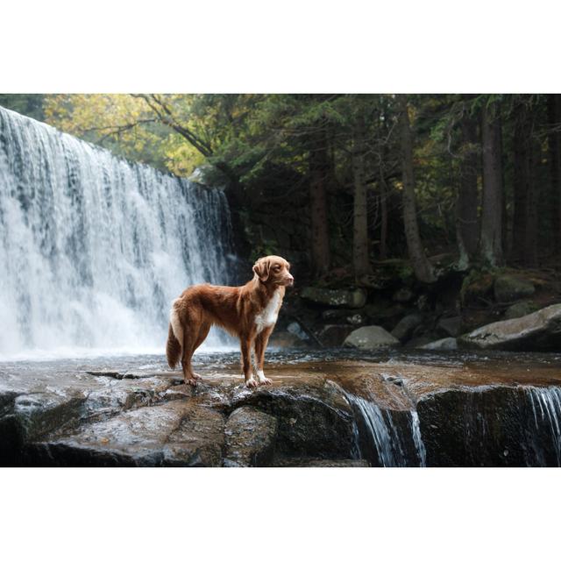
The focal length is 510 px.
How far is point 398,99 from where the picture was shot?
28.0 ft

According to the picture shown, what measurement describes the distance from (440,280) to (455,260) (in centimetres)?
46

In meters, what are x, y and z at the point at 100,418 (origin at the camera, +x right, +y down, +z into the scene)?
(-1.10, 0.85, 3.16)

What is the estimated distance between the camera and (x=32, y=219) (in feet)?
22.8

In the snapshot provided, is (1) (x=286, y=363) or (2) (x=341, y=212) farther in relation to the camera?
(2) (x=341, y=212)

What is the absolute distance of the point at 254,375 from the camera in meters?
3.67

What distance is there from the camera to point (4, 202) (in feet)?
22.1

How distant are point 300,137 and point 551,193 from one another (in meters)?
4.25

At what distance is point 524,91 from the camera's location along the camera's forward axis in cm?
534

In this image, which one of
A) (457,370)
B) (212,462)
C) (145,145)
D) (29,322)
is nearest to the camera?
(212,462)

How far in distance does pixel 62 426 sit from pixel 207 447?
35.2 inches

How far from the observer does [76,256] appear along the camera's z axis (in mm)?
7258

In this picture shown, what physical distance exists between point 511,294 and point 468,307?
0.68m

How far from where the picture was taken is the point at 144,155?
9.24 meters

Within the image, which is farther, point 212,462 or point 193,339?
point 193,339

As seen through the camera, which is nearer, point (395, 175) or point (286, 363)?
point (286, 363)

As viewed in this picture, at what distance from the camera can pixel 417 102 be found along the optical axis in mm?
8805

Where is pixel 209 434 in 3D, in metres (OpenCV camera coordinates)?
(-0.42, 0.91, 3.05)

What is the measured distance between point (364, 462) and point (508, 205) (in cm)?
734

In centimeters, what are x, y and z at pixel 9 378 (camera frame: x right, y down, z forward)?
(-185, 67, 352)

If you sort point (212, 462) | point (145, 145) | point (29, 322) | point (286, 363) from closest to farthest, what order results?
point (212, 462) → point (286, 363) → point (29, 322) → point (145, 145)

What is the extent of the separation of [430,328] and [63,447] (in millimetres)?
6772

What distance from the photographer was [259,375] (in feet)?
12.0
